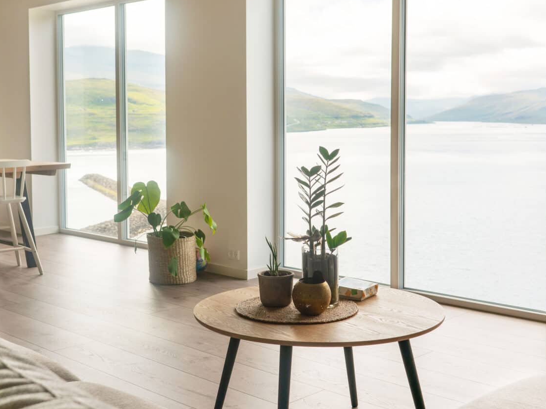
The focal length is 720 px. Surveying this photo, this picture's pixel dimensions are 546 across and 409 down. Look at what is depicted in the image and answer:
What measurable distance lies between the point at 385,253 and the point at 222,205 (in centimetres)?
128

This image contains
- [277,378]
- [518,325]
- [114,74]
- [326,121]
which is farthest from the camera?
[114,74]

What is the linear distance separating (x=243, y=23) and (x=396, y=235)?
1822mm

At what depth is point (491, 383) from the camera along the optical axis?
3.13 meters

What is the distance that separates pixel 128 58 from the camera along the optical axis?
6418mm

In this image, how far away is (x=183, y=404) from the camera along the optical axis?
116 inches

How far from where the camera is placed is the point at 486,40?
13.9ft

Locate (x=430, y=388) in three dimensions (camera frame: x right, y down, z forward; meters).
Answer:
(0.66, 0.77, 3.10)

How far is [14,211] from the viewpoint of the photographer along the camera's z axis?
5.69 m

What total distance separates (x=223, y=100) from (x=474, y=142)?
1.84 m

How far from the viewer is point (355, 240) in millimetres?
4968

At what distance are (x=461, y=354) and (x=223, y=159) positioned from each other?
239 centimetres

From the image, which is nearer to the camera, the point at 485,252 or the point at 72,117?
the point at 485,252

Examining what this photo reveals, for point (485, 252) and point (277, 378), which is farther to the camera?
point (485, 252)

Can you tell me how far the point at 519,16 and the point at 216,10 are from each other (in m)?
2.15

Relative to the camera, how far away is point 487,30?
4224 mm

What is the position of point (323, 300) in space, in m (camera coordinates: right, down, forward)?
(0.16, 0.31, 2.34)

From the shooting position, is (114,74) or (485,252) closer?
(485,252)

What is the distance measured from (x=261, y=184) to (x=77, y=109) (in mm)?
2645

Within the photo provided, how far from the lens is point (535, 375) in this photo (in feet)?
6.80

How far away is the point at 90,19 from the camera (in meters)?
6.73

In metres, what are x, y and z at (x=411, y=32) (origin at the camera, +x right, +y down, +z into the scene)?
(0.88, -1.10, 4.52)

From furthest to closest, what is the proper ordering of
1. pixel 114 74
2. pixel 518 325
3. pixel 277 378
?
pixel 114 74
pixel 518 325
pixel 277 378
